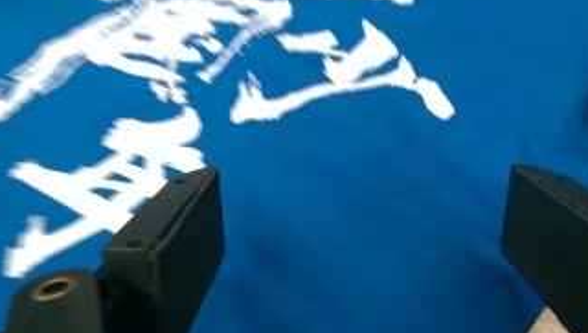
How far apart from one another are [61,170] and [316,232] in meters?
0.09

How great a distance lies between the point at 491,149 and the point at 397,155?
0.03 m

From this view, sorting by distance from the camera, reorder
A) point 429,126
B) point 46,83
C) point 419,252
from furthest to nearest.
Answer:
point 46,83 → point 429,126 → point 419,252

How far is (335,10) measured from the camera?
0.16 meters

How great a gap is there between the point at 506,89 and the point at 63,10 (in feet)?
0.60

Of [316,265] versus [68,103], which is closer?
[316,265]

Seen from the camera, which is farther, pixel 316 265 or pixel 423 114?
pixel 423 114

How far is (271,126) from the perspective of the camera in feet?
0.44

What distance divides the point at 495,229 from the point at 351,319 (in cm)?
4.8

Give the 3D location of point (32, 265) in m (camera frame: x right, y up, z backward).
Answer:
(-0.073, -0.028, -0.117)

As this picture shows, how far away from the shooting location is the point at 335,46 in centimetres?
15.2

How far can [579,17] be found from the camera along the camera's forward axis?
0.15 m

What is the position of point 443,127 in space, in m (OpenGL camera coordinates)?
(0.050, 0.013, -0.129)

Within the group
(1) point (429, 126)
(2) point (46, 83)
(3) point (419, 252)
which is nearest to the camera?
(3) point (419, 252)

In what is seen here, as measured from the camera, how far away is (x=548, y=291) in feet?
0.24

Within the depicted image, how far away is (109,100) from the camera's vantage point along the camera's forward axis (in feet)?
0.48

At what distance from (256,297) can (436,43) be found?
113 millimetres

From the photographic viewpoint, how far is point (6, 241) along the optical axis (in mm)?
122

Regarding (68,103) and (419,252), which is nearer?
(419,252)

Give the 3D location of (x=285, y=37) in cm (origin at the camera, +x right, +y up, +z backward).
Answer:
(-0.3, 5.1, -15.7)

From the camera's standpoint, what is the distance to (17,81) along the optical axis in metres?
0.16

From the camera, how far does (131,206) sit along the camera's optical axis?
0.408ft

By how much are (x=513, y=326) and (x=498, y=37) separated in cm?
10.7
